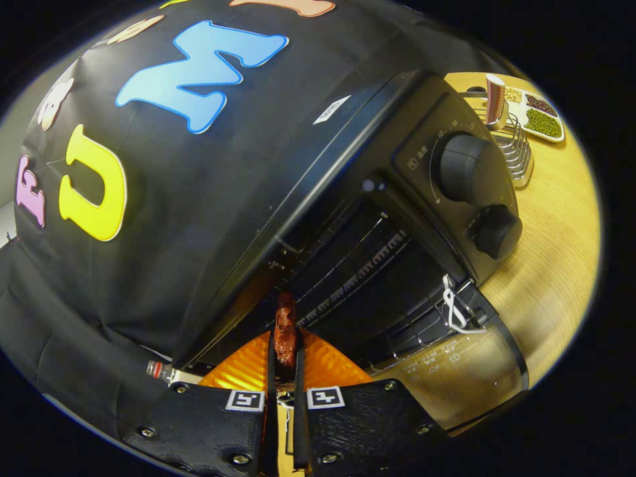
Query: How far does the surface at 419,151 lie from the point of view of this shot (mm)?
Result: Roughly 70 millimeters.
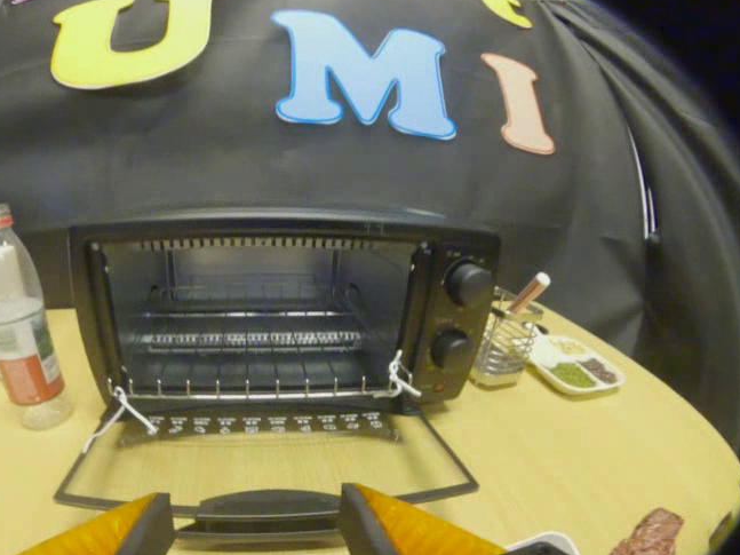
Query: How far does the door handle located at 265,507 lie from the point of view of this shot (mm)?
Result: Roughly 195 millimeters.
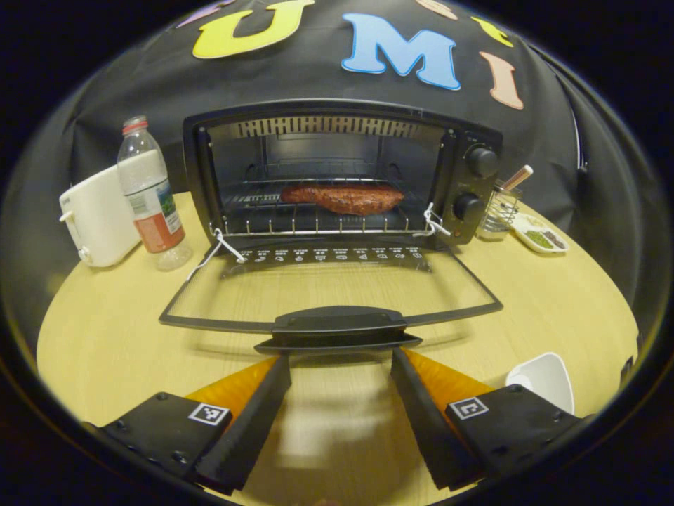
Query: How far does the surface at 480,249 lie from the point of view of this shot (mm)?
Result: Roughly 311 millimeters.
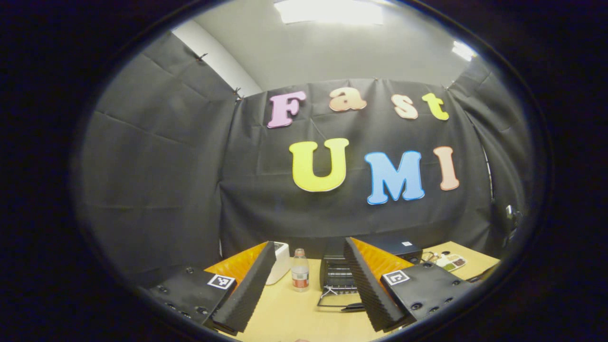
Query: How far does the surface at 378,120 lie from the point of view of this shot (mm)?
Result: Roughly 862 millimeters.
